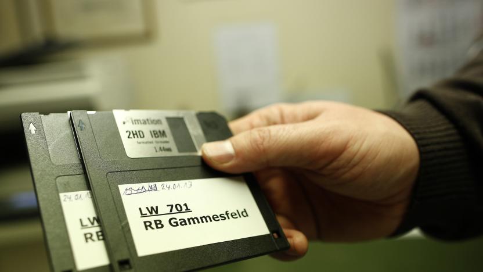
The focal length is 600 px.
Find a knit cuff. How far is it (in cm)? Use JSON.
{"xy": [438, 175], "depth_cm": 33.8}
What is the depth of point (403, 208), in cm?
35.2
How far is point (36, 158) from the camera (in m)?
0.25
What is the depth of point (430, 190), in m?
0.34
